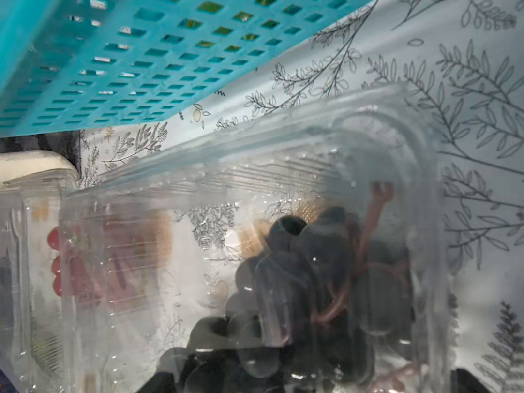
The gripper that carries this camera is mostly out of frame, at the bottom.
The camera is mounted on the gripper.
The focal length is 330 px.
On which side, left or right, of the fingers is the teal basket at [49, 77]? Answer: Left
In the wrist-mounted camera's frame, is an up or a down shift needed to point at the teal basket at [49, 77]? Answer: Up
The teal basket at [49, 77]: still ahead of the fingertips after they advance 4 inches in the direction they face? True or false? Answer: False
